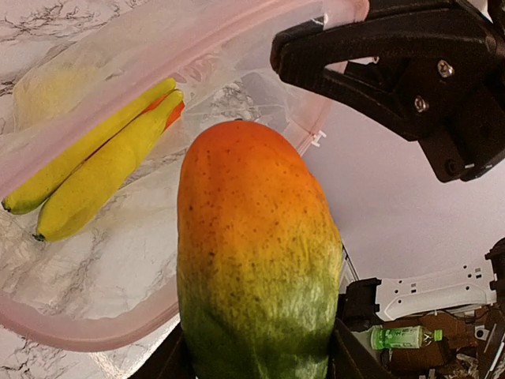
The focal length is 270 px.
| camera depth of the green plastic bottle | 55.2cm |
